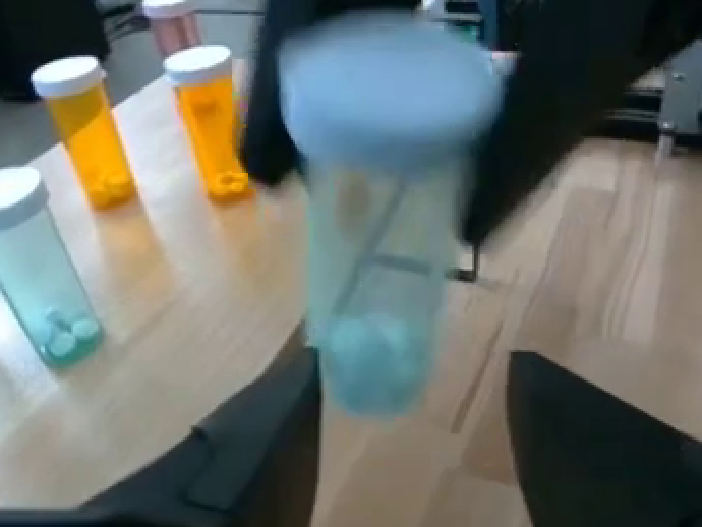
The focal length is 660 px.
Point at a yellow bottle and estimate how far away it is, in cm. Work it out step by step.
Pixel: (70, 78)
Edge pixels: (59, 60), (128, 201)
Apparent span = sqrt((128 - 59)^2 + (201 - 60)^2) = 157 px
Actual span ≈ 6.4 cm
Depth = focal length * actual span / apparent span = 660 * 6.4 / 157 = 26.9 cm
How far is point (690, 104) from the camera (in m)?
0.572
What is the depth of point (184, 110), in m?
0.270
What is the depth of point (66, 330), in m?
0.215
